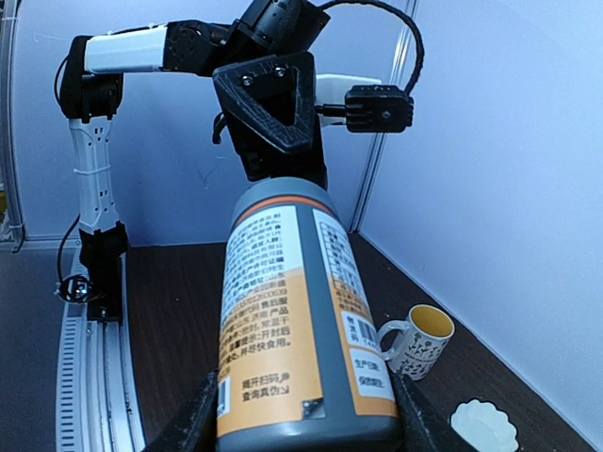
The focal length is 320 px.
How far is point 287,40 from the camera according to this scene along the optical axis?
0.813 ft

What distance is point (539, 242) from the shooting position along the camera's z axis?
1.841ft

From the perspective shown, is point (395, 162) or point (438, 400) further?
point (395, 162)

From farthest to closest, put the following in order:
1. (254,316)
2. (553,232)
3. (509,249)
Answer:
1. (509,249)
2. (553,232)
3. (254,316)

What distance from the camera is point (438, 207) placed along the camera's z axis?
80.5 centimetres

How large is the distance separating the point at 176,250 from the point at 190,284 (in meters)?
0.135

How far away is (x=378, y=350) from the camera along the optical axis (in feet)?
0.279

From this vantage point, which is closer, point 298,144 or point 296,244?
point 296,244

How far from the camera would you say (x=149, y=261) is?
67.0cm

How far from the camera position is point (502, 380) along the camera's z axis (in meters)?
0.534

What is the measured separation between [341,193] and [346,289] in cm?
94.0

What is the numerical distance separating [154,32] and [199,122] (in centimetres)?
43.9

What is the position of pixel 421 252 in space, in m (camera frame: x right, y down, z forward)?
(0.323, 0.081, 0.853)

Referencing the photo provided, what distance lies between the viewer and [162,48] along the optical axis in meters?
0.284

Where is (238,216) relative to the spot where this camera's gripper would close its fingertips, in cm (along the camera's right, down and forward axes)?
(-2.8, -5.8, 3.2)

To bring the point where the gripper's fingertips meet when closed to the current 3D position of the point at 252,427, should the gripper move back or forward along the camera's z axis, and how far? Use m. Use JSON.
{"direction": "back", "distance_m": 0.031}

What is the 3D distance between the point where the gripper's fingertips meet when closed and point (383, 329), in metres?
0.447

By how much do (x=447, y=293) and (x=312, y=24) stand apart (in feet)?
2.419

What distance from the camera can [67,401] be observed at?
1.047ft

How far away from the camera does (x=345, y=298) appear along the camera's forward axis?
90 mm

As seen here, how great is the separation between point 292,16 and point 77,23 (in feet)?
1.867

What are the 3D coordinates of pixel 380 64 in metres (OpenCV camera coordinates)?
(0.222, -0.475, 0.857)

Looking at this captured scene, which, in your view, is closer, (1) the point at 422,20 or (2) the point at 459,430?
(2) the point at 459,430

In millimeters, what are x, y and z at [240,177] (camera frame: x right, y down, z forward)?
(-172, -122, 829)

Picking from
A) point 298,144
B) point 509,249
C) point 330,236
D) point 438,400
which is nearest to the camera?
point 330,236

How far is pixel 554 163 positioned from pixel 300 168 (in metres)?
0.601

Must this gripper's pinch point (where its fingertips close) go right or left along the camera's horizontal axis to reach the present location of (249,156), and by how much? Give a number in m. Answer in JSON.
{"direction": "left", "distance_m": 0.046}
